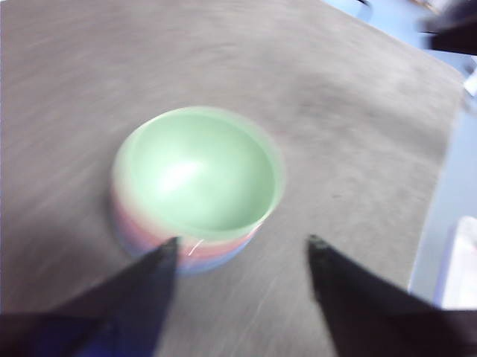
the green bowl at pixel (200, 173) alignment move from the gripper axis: left by 4cm, down by 4cm
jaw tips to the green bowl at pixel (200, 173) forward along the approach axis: 20cm
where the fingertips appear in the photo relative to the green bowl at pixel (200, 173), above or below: below
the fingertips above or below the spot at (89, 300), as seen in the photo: above
